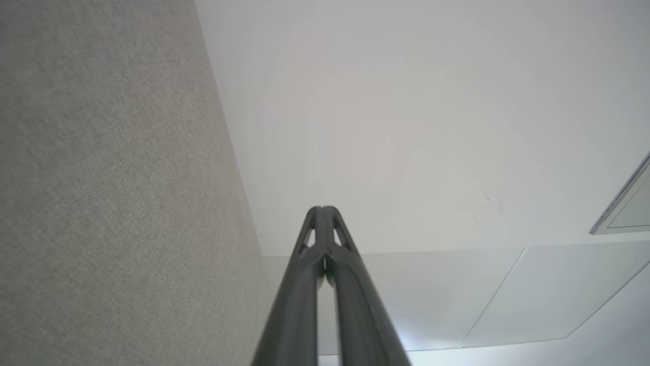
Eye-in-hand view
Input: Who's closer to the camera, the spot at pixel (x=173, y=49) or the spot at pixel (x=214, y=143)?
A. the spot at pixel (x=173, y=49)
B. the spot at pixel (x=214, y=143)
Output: A
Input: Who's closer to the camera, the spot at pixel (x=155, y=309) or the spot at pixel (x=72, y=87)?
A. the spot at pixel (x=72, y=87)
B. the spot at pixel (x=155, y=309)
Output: A
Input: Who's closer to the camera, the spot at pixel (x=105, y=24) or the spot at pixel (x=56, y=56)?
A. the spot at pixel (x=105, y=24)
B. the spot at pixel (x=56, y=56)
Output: B
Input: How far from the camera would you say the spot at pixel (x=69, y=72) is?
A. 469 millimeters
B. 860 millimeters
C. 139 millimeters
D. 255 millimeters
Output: C
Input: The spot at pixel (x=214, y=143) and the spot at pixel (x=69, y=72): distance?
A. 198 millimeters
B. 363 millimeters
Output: A
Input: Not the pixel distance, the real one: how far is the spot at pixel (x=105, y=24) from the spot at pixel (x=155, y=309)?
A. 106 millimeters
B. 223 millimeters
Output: B
